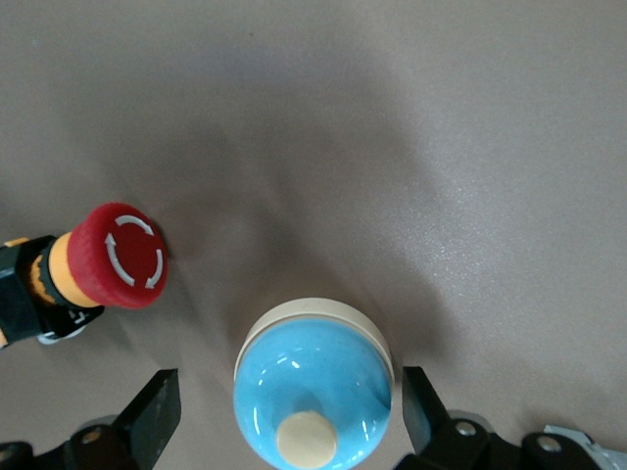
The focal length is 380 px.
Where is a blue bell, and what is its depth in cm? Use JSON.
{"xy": [313, 387], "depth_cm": 12.2}
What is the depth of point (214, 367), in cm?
16.2
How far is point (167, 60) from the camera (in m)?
0.136
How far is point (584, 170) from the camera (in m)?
0.135
